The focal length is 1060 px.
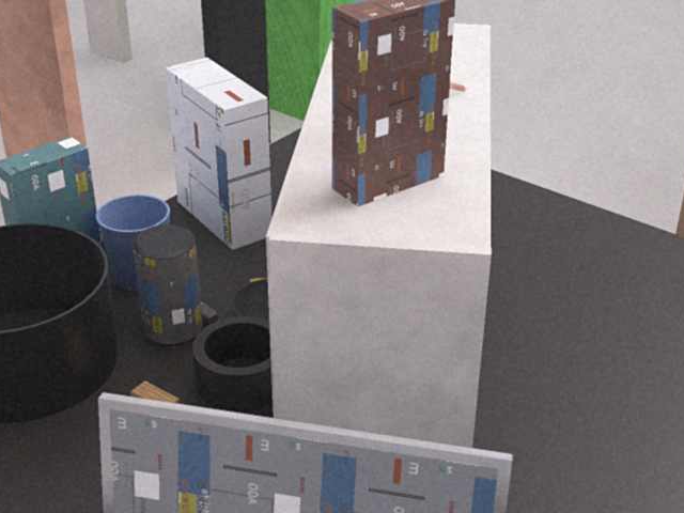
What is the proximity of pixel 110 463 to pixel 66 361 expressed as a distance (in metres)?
0.260

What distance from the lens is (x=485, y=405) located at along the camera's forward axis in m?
1.092

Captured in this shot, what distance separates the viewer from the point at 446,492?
767 mm

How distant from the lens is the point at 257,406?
1085 mm

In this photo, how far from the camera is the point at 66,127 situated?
107.15 inches

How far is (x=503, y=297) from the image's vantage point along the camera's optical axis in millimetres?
1253

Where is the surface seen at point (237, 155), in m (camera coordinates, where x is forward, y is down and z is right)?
(1.273, -0.121, -0.125)

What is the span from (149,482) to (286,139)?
2.797 feet

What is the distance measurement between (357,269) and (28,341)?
357 mm

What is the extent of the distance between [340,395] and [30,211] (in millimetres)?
459

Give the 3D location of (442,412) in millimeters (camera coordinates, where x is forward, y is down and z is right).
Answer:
(935, 138, 90)

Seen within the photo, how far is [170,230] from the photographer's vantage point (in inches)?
45.10

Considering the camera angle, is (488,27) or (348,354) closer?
(348,354)

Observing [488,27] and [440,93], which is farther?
[488,27]

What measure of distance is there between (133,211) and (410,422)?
498 millimetres

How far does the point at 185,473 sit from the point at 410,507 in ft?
0.573

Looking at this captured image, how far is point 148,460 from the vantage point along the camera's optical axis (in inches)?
32.00

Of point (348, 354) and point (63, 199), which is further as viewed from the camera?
point (63, 199)

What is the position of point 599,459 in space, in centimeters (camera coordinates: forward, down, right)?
(102.7, 19.8, 25.1)

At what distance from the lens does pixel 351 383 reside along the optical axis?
3.049 feet

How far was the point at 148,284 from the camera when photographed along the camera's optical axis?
113.0 centimetres
